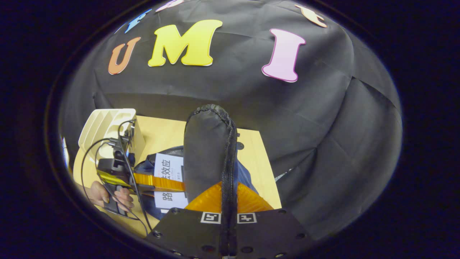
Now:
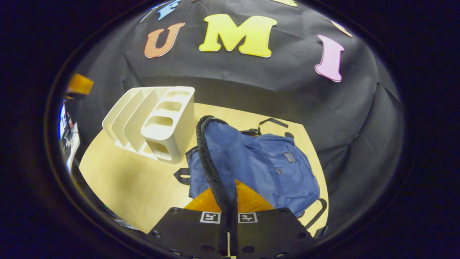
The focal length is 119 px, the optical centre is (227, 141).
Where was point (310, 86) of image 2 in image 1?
[258, 91]
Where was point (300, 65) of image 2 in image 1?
[244, 69]
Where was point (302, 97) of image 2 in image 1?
[250, 104]
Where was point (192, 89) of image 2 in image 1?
[134, 110]
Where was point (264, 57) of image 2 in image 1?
[206, 66]
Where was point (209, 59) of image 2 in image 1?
[156, 75]
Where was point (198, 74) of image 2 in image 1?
[147, 90]
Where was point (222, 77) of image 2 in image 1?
[167, 91]
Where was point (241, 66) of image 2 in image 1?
[183, 78]
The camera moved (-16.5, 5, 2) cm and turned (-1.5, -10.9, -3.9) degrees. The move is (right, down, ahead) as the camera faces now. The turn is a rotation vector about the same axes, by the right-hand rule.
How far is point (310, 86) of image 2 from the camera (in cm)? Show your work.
Same point in image 1: (258, 91)
Lens distortion: too large to triangulate
Depth by eye: about 43.6 cm
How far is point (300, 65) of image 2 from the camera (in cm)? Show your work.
Same point in image 1: (244, 69)
Lens distortion: too large to triangulate
Depth by eye: about 37.1 cm
